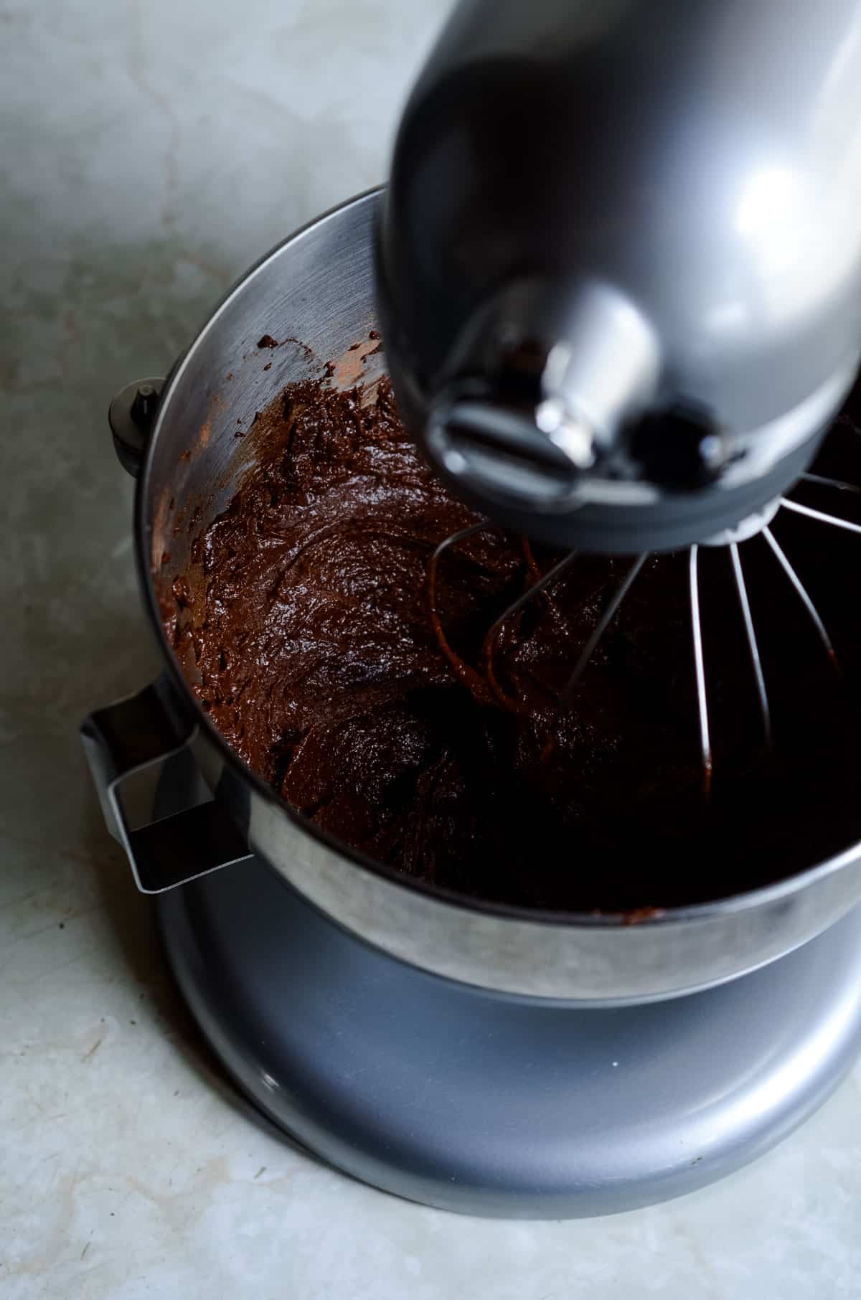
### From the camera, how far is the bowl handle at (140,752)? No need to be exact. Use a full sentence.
Along the camera's viewing axis, the bowl handle at (140,752) is 0.62 meters out.

